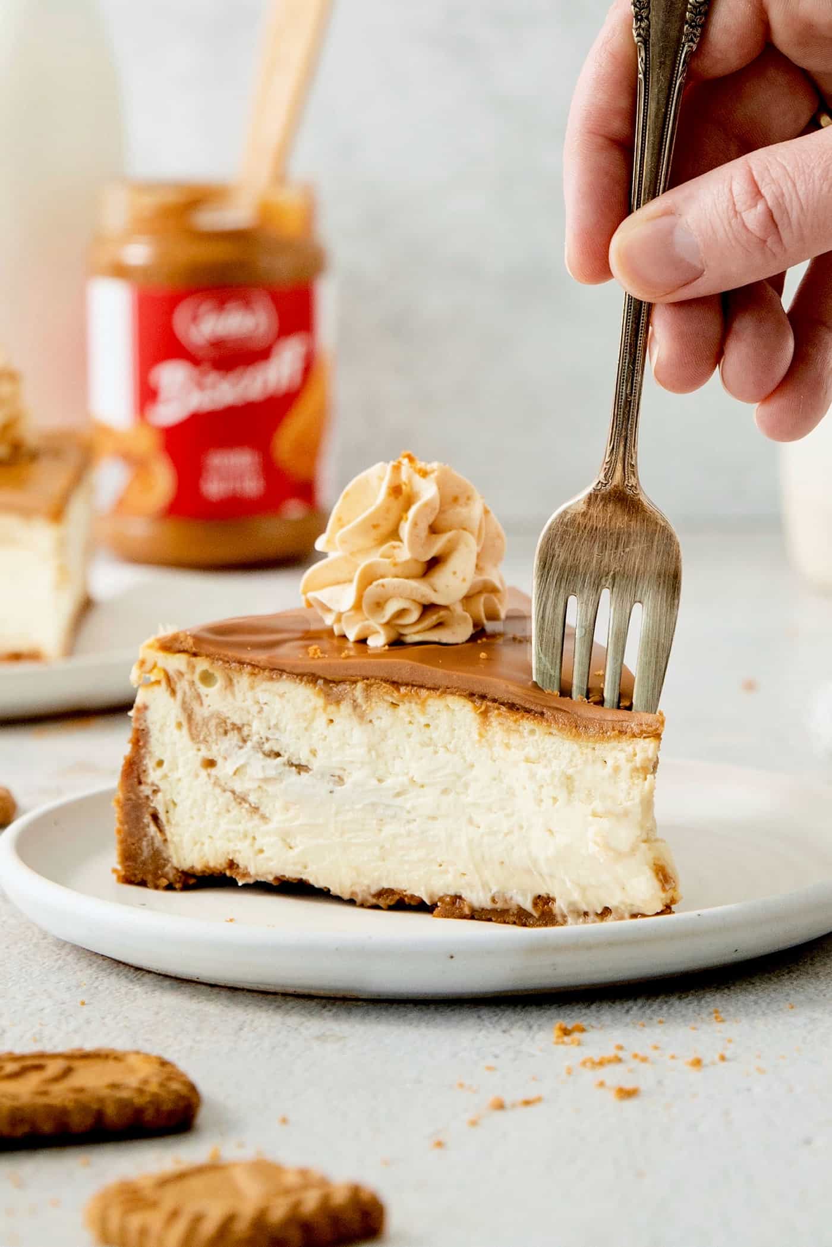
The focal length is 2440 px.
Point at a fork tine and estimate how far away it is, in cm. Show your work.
Pixel: (654, 650)
Edges: (644, 709), (662, 594)
Apparent size = √((662 - 644)² + (709 - 594)²) = 116 px
Physical size ≈ 2.2 cm
Depth = focal length × physical size / apparent size = 2440 × 2.2 / 116 = 46.3 cm
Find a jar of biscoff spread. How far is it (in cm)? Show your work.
Pixel: (207, 373)
Edges: (199, 186), (215, 564)
Apparent size = √((215 - 199)² + (564 - 186)²) = 378 px
Physical size ≈ 12.3 cm
Depth = focal length × physical size / apparent size = 2440 × 12.3 / 378 = 79.4 cm
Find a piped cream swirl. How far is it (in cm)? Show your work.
Pixel: (408, 556)
Edges: (301, 591), (500, 529)
Apparent size = √((500 - 301)² + (591 - 529)²) = 208 px
Physical size ≈ 4.2 cm
Depth = focal length × physical size / apparent size = 2440 × 4.2 / 208 = 49.3 cm
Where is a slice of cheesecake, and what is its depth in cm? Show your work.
Pixel: (391, 774)
Edges: (136, 734), (650, 815)
Apparent size = √((650 - 136)² + (815 - 734)²) = 520 px
Physical size ≈ 10.0 cm
Depth = focal length × physical size / apparent size = 2440 × 10.0 / 520 = 46.9 cm
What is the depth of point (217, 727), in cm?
48.0
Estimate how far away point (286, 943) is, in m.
0.415
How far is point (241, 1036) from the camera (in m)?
0.417
